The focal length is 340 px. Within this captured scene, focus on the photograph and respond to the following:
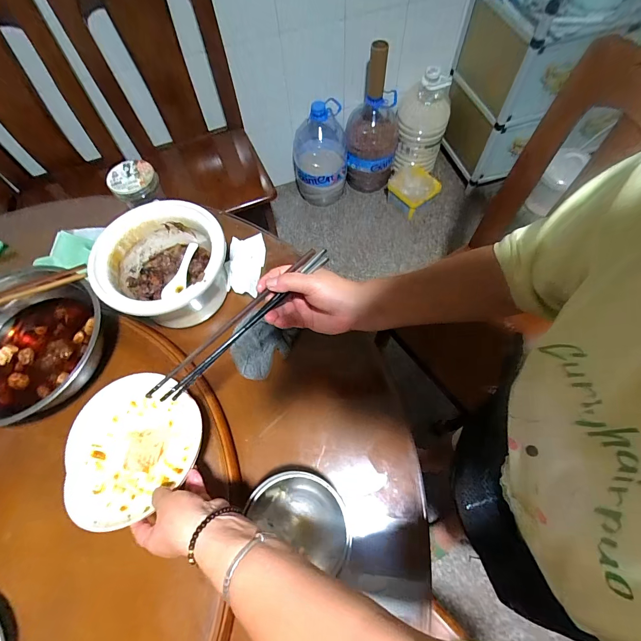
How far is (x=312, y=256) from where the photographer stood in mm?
402

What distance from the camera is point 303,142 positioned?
1386 millimetres

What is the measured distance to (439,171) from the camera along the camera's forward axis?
1581 mm

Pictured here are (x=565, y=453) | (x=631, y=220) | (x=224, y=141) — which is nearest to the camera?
(x=631, y=220)

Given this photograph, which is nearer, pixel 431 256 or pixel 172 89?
pixel 172 89

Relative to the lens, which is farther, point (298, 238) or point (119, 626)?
point (298, 238)

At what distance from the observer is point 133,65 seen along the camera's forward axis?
1.028 m

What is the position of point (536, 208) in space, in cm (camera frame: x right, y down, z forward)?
(93.9, -48.8, 146.3)

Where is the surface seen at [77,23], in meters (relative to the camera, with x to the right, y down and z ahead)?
(-0.655, -0.799, 0.904)

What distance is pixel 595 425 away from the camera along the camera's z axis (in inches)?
9.44

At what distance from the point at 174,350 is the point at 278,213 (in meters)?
1.238

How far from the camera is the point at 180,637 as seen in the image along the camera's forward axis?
406 mm

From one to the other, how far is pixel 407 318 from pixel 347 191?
1407 millimetres

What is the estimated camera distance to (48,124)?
1080mm

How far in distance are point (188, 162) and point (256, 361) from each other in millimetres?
1113

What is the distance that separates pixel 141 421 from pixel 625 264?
56.2 centimetres

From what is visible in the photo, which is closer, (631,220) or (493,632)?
(631,220)

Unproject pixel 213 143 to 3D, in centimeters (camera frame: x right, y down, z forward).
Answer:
(-41.0, -67.8, 128.8)

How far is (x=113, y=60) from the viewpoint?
99.6cm

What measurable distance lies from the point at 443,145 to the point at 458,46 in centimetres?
34.2

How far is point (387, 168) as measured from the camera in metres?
1.484

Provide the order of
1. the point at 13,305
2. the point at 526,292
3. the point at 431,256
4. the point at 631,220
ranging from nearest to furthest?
the point at 631,220 → the point at 526,292 → the point at 13,305 → the point at 431,256

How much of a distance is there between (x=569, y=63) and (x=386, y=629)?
1.490m
